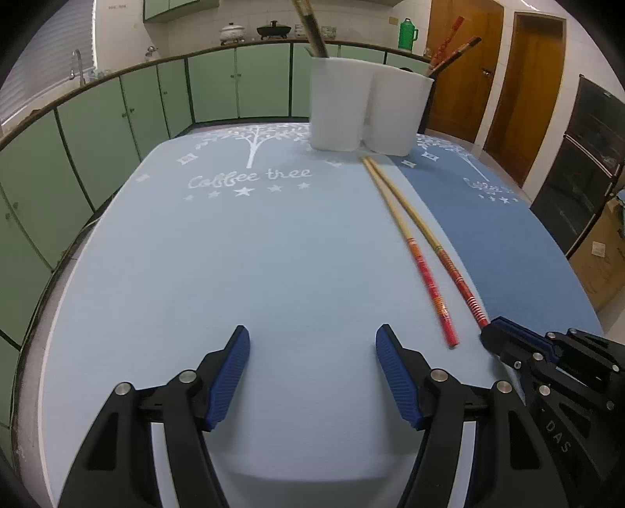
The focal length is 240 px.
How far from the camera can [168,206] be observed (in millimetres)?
196

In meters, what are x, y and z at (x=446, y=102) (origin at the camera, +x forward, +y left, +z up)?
(1.858, -1.465, 1.776)

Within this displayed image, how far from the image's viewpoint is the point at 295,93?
1.611 m

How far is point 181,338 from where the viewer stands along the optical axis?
12.0 centimetres

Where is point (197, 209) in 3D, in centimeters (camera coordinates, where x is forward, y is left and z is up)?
(19.4, 10.3, 5.1)

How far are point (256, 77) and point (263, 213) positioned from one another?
2.029m

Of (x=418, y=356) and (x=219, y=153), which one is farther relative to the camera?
(x=219, y=153)

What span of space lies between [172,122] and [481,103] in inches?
124.14

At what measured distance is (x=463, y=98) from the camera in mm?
1758

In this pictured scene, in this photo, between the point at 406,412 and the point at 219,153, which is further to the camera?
the point at 219,153

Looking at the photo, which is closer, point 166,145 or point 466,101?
point 166,145

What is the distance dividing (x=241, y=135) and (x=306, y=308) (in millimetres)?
294

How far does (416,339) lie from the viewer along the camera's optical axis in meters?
0.128

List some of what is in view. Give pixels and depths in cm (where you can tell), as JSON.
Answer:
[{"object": "green flask", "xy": [407, 33]}, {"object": "pale blue mat", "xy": [234, 254], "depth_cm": 16.2}]

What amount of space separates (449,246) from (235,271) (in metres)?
0.171

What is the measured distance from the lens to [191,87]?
4.872ft

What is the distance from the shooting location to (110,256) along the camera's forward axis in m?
0.154

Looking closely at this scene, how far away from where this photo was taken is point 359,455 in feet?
0.286
